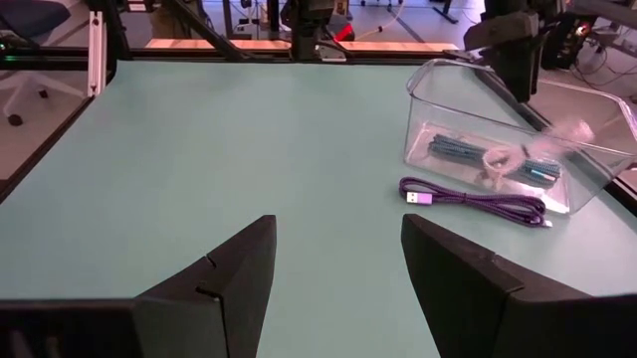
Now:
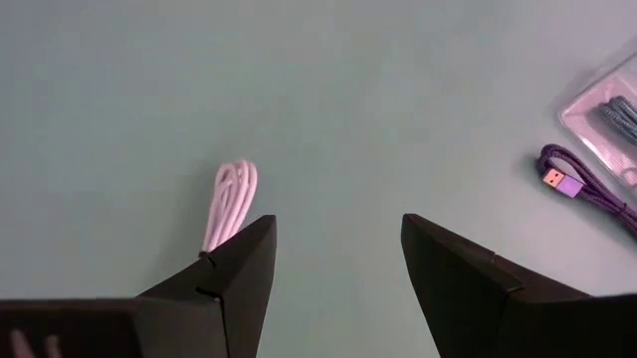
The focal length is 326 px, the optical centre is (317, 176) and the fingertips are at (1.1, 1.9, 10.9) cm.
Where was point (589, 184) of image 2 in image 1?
[438, 191]
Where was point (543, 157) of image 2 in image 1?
[401, 186]
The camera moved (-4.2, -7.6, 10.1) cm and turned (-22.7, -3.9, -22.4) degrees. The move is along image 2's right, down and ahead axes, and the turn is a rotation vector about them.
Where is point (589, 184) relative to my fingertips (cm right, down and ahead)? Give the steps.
Match in image 1: (438, 191)
Lens distortion: small
With the camera's turn undone = (438, 191) rotated by (22.7, 3.9, 22.4) degrees = (478, 113)
Parallax in x = 478 - 589 = -111 px
Pixels from centre = 478 - 317 = 161 px
Depth = (focal length * move right - pixels from centre * move ahead) / parallax = (326 * (-4.2) - 161 * 10.1) / (-111) = (-1369.2 - 1626.1) / (-111) = -2995.3 / (-111) = 27.0 cm
Right of the camera: about 22.9 cm
Down from the camera: about 0.7 cm
Offset = (right, down, depth) - fingertips = (22.9, 0.7, 27.0) - (1.1, 1.9, 10.9) = (21.8, -1.2, 16.1) cm
Between the fingers? no
